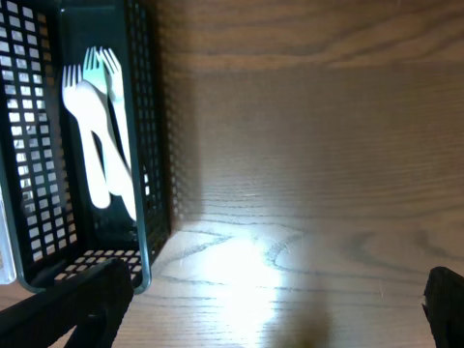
the white plastic fork @ <105, 53> horizontal offset from tool tip - left by 17.5 centimeters
TCP to the white plastic fork @ <105, 53> along tool axis - 26.7 centimeters
Fingers up or down in cam image for the black basket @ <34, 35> - up
the black basket lateral position vs fingertips - left by 23.4 centimeters
the black basket along-axis offset from fingertips - 25.4 centimeters
